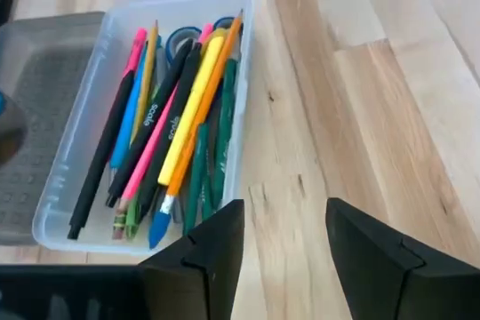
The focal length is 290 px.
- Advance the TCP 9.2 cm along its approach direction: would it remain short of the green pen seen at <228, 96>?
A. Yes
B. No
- A
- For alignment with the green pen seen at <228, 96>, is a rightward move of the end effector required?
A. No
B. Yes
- A
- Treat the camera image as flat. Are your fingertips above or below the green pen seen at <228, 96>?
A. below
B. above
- A
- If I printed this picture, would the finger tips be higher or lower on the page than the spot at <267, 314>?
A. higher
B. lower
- A
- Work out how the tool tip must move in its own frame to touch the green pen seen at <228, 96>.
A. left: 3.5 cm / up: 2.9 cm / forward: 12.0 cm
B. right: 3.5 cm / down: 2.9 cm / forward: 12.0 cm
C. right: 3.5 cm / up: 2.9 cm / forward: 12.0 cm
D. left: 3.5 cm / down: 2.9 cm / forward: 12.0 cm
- A
